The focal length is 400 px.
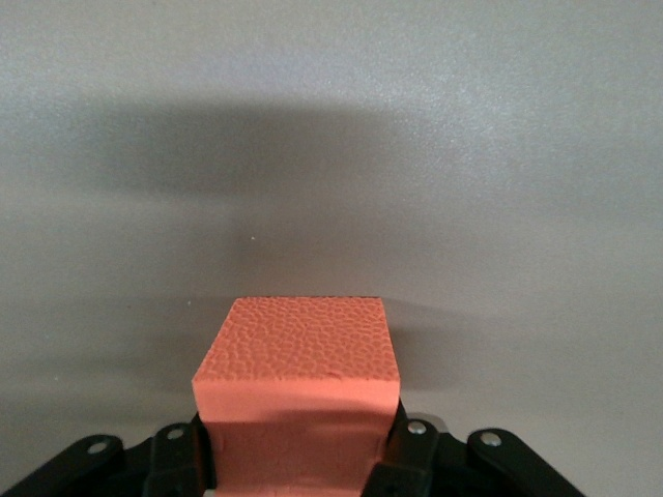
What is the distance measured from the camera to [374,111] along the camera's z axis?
146mm

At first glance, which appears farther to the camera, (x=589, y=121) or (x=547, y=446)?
(x=547, y=446)

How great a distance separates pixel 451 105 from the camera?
14.5cm

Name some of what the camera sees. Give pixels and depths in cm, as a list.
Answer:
- orange block (300, 363): 12.2 cm

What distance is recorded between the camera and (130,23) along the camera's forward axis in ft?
0.453

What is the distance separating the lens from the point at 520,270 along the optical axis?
162 millimetres

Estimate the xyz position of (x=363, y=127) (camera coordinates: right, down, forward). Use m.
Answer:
(0.011, -0.045, 0.147)

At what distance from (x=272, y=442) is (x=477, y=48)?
147 millimetres

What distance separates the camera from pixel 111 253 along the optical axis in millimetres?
162

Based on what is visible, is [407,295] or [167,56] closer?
[167,56]

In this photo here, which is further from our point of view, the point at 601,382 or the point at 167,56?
the point at 601,382

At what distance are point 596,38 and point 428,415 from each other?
6.43 inches

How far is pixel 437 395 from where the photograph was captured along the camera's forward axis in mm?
179

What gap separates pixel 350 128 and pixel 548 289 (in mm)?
104

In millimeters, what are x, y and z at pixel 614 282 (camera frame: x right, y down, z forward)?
(115, 13, 163)

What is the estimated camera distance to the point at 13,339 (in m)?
0.173

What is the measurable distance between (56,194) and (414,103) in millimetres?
142

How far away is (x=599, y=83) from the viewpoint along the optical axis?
0.466 ft
